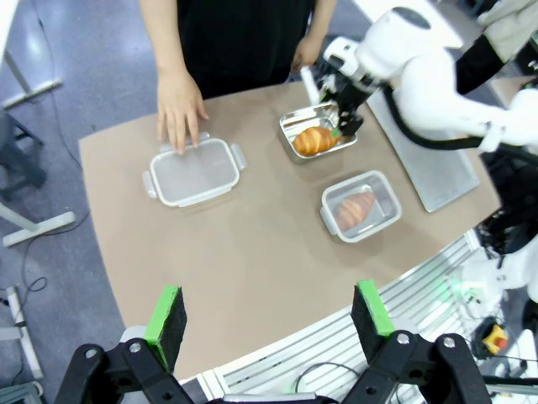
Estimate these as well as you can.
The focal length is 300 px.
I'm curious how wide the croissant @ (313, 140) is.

about 6.6 cm

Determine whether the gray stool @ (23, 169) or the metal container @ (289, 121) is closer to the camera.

the metal container

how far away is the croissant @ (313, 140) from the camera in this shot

about 71.3 cm

